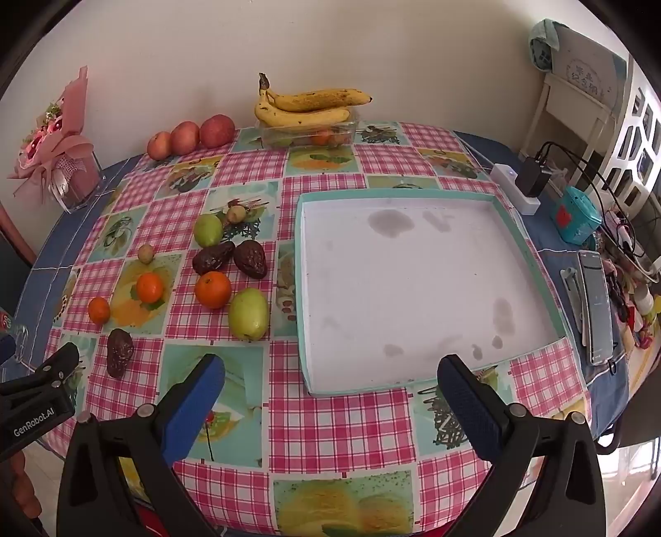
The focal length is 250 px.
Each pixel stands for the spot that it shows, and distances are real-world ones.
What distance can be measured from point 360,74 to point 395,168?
0.890 feet

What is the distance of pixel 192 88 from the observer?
1.278ft

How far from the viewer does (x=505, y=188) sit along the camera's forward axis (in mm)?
364

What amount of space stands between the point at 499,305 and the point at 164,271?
1.358 ft

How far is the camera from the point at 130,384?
0.197 m

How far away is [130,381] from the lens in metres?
0.200

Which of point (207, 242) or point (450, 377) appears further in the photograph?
point (207, 242)

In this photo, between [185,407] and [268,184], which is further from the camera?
[268,184]

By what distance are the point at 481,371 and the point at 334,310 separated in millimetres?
163

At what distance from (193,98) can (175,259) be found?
17.12 inches

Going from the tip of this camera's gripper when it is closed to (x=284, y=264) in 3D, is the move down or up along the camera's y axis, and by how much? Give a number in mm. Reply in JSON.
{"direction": "up", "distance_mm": 58}

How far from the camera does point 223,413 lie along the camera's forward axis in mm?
193

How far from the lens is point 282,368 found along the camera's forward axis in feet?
0.722

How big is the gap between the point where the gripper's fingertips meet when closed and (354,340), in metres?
0.106

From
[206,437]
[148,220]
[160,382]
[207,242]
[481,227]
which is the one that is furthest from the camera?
[148,220]

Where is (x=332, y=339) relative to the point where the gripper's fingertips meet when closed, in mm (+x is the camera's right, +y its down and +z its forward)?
(2, 15, 103)

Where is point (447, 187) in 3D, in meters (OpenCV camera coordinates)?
(0.187, -0.152, 0.350)

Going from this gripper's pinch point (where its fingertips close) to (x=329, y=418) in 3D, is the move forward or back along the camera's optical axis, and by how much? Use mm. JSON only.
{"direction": "forward", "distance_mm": 65}

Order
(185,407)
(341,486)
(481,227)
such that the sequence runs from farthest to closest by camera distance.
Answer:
1. (481,227)
2. (341,486)
3. (185,407)

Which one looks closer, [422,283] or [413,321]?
[413,321]

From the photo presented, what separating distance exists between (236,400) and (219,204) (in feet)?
0.902

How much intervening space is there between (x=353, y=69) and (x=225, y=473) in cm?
68.1

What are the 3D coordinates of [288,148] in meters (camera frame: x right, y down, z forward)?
(-0.078, -0.255, 0.424)

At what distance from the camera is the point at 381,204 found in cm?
32.2

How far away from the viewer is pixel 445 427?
0.601ft

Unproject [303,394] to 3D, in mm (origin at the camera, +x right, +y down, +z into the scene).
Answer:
(-22, 97, 207)

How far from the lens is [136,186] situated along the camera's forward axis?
0.390 meters
